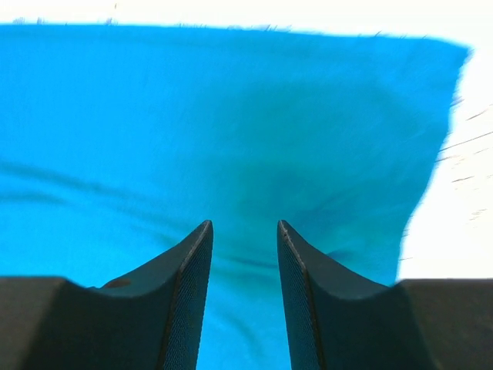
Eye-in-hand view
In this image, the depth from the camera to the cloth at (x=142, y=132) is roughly 19.8 cm.
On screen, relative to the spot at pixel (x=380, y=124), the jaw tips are lower.
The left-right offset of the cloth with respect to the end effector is 6.7 cm to the left.
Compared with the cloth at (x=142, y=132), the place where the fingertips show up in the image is lower.
